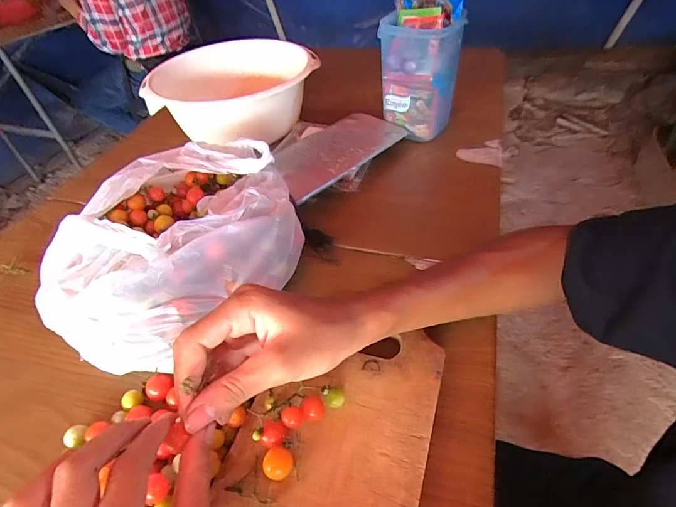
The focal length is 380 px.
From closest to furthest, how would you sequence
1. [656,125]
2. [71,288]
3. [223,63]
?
[71,288], [223,63], [656,125]

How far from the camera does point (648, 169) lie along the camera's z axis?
153.7cm

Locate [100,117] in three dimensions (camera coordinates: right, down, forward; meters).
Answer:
(-1.090, -0.624, 1.747)

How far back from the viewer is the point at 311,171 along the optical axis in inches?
18.99

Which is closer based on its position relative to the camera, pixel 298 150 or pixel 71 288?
pixel 71 288

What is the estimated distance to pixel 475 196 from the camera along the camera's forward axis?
480 millimetres

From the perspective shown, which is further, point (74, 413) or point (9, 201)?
point (9, 201)

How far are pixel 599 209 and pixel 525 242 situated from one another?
155.0cm

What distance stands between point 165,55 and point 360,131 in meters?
1.319

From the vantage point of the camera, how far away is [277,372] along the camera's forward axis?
0.227 meters

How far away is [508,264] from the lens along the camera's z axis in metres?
0.321

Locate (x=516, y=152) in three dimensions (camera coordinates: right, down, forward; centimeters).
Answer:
(88.1, -49.9, 187.3)

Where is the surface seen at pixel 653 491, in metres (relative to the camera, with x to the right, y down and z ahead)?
(0.225, 0.170, 0.271)

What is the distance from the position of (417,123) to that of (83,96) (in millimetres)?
1817

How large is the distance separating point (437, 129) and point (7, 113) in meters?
2.021

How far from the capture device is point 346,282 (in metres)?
0.398

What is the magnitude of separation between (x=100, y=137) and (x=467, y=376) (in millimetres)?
2655

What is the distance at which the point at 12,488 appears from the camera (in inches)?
11.23

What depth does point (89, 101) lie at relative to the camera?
1.706 metres

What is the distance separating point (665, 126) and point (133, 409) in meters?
2.147

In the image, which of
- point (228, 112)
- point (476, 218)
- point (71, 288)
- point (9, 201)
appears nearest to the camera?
point (71, 288)

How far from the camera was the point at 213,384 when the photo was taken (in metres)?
0.224

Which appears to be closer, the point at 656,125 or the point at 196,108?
the point at 196,108
